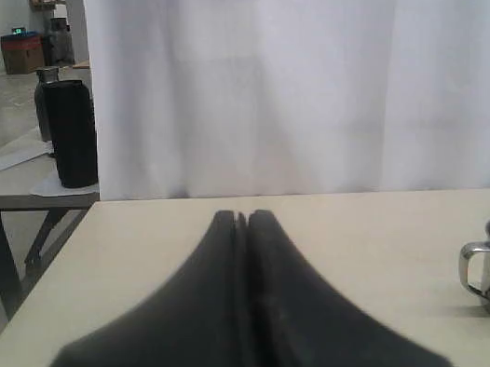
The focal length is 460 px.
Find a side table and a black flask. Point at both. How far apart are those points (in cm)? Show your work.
Side table: at (9, 185), depth ≈ 84.0 cm
Black flask: at (73, 130), depth ≈ 78.1 cm
Offset in the image plane ≈ 16.8 cm
Depth offset = 84.0 - 78.1 = 5.9 cm
Distance = sqrt(offset in the image plane^2 + depth offset^2) = sqrt(16.8^2 + 5.9^2) = 17.8 cm
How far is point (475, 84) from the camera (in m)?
0.662
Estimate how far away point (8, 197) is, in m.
0.797
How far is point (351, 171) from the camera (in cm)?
71.0
